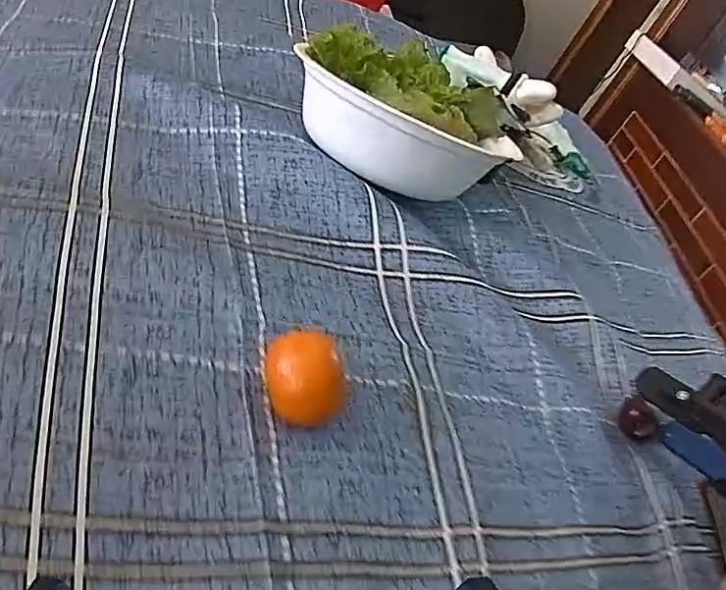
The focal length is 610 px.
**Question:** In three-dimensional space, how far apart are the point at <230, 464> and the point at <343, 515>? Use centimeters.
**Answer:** Approximately 4.6 cm.

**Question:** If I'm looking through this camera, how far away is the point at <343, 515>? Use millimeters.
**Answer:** Depth: 211 mm.

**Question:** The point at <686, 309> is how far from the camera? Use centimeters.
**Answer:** It's roughly 46.9 cm from the lens.

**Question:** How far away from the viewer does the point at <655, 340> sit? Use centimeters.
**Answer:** Depth: 42.8 cm.

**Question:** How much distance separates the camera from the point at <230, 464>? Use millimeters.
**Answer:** It's 204 mm away.

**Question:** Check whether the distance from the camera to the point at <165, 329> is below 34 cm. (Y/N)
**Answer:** Y

